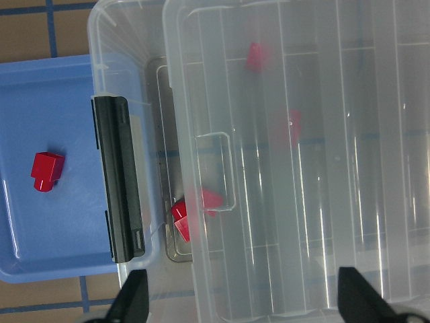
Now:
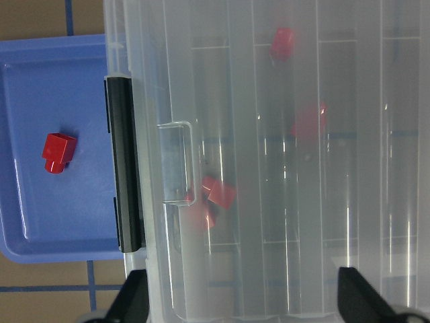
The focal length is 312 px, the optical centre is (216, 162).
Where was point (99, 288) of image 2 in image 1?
[93, 303]
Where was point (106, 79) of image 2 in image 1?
[93, 99]
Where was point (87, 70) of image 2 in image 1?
[72, 89]
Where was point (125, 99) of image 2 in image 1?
[112, 116]
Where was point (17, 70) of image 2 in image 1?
[2, 92]
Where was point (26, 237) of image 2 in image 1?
[17, 256]
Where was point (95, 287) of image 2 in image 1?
[88, 303]
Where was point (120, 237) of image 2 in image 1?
[113, 248]
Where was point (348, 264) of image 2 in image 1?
[329, 263]
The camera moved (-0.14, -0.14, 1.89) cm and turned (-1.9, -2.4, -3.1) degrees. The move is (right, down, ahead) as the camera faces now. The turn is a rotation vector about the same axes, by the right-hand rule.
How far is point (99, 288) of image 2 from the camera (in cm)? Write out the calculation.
Same point in image 1: (93, 303)
Lens distortion: small
Without the rotation = (93, 303) rotated by (1.9, 2.4, 3.1) degrees = (103, 282)
Shift in y = 282 - 288 = -6 px, too small to triangulate
Depth by eye ≈ 50.3 cm
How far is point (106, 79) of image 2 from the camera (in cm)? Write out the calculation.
Same point in image 1: (93, 99)
Lens distortion: small
Without the rotation = (93, 99) rotated by (1.9, 2.4, 3.1) degrees = (111, 83)
Shift in x = 111 - 106 = 5 px, too small to triangulate
Depth by eye ≈ 29.5 cm
